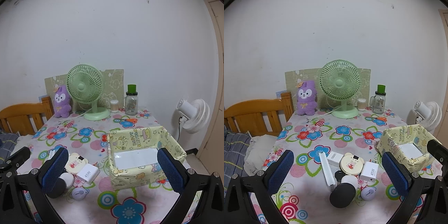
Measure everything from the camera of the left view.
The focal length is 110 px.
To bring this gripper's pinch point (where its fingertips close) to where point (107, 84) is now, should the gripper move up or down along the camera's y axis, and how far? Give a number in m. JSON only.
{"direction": "up", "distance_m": 0.234}

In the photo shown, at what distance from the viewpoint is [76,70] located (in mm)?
491

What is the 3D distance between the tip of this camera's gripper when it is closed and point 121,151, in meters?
0.246

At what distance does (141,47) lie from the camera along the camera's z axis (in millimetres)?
622

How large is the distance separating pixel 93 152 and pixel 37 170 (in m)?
0.336

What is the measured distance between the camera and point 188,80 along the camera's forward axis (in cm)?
71.1

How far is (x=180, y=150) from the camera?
0.744ft

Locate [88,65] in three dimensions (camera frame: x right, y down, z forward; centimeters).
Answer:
(-11.2, -22.6, 47.6)

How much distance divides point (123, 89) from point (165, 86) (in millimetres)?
334

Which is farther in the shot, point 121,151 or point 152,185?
point 121,151

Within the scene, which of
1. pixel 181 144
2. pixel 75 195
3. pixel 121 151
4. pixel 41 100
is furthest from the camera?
pixel 181 144

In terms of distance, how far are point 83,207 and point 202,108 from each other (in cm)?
84.7

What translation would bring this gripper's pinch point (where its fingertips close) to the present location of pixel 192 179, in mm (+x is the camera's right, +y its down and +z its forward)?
(57, 4, -78)

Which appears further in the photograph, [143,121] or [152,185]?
[143,121]

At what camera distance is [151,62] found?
2.186 ft

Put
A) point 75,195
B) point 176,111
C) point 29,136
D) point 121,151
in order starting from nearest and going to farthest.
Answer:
1. point 75,195
2. point 121,151
3. point 29,136
4. point 176,111

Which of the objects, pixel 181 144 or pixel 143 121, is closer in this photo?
pixel 143 121

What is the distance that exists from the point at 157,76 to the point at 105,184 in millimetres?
745

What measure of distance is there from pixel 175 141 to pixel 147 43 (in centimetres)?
67.4

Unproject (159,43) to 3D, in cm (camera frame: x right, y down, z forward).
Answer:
(34.3, -50.9, 60.5)

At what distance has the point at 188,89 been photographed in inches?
29.18

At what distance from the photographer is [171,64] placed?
667mm

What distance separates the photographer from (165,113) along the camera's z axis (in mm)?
822

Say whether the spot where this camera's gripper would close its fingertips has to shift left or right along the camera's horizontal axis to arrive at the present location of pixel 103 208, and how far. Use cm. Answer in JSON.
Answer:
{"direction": "left", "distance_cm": 2.4}

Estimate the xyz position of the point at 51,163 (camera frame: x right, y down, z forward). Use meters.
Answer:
(-0.053, 0.043, 0.072)

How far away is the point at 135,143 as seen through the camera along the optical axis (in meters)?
0.345

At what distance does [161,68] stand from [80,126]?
68.3cm
